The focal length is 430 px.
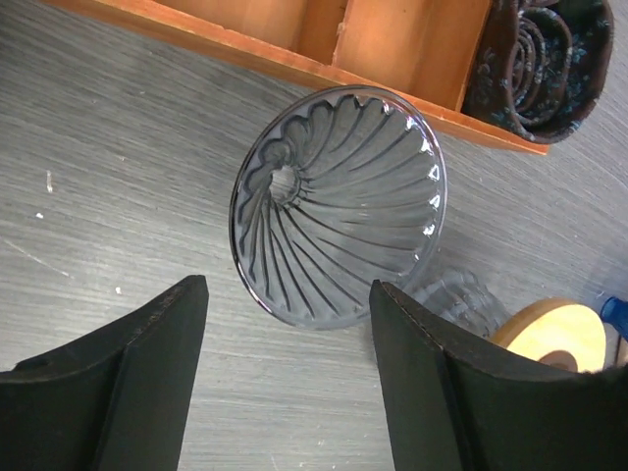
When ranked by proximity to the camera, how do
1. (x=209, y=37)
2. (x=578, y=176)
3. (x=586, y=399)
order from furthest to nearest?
(x=578, y=176) > (x=209, y=37) > (x=586, y=399)

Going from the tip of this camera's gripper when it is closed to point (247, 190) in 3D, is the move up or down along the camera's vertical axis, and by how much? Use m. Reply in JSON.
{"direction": "up", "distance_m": 0.036}

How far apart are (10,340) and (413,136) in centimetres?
22.6

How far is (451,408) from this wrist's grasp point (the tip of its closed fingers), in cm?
8.2

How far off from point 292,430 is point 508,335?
0.578ft

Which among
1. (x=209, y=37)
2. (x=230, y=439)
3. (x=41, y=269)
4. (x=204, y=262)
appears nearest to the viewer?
(x=209, y=37)

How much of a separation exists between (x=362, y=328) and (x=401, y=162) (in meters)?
0.162

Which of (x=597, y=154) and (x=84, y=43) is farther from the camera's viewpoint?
(x=597, y=154)

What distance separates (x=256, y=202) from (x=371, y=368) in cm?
21.9

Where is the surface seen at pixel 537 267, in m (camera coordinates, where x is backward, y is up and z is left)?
(-0.407, -0.030, -0.209)

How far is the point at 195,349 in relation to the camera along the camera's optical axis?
5.24 inches

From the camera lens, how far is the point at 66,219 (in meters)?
0.208

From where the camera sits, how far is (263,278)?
18.1 cm

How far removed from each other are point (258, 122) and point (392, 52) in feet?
0.314

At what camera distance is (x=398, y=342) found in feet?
0.361

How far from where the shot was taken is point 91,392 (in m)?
0.064

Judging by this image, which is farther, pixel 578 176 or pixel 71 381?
pixel 578 176

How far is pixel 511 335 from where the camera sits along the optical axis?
23.6 cm

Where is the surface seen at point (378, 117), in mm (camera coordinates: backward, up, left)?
(-181, 50, -27)

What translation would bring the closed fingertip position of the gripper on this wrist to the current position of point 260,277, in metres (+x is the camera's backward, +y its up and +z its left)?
(-0.030, 0.001, 0.013)

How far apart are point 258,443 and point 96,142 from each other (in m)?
0.234

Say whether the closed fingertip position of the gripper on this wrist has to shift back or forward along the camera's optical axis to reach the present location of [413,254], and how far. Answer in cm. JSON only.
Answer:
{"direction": "forward", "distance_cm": 6.5}

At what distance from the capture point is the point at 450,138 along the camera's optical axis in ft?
1.028

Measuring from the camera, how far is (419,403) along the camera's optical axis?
3.68 inches

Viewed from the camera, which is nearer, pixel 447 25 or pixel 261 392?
pixel 447 25

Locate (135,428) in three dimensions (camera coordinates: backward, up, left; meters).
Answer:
(-0.082, -0.039, 0.036)

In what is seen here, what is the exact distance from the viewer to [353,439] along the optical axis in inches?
14.02
